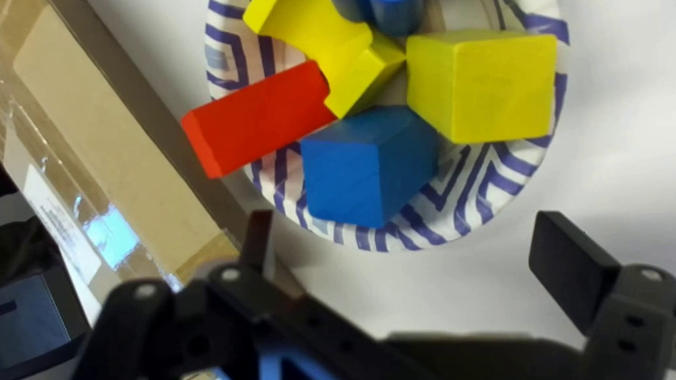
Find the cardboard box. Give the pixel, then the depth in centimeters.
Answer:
(85, 114), 22.7 centimeters

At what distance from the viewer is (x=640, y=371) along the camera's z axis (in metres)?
0.081

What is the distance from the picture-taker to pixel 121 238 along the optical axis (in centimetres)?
25.1

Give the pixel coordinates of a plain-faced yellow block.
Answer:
(497,87)

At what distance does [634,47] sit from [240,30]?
0.151m

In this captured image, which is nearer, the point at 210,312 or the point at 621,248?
the point at 210,312

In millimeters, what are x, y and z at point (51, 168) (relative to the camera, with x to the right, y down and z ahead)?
(-165, -12, 266)

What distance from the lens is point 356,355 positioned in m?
0.084

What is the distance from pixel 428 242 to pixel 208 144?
0.093 metres

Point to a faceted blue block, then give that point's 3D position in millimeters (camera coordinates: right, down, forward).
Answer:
[368,163], at (10, -9, 152)

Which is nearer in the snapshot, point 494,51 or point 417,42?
point 494,51

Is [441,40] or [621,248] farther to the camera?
[621,248]

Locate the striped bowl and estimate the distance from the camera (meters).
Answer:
[451,218], 0.179 meters

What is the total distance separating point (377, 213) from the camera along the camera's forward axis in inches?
6.17

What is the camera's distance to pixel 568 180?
0.636ft

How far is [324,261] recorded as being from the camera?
26.9 cm

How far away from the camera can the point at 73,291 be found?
2128 millimetres

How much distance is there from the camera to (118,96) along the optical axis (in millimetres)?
217

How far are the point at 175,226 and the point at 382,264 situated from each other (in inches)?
4.15

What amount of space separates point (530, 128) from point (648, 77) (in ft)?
0.212

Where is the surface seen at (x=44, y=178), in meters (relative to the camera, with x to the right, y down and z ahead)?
(-0.178, -0.007, 0.280)

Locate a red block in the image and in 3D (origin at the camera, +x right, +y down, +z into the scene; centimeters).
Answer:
[261,118], at (-3.1, -2.8, 18.7)

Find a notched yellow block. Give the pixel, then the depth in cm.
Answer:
(313, 12), 18.6 cm
